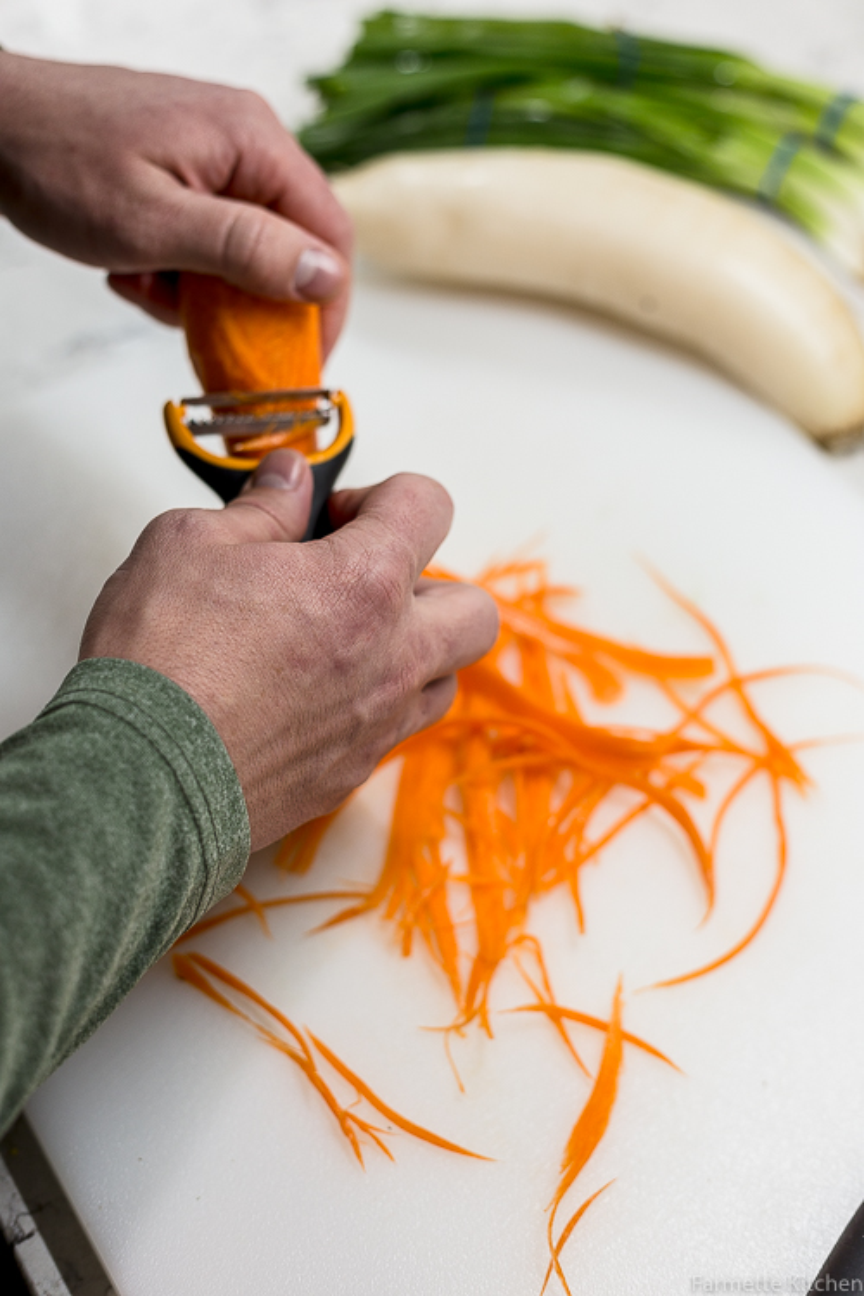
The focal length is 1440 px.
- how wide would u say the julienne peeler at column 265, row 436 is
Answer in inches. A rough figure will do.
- 3 inches
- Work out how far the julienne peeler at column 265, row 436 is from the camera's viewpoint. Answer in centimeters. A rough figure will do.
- 54 centimeters
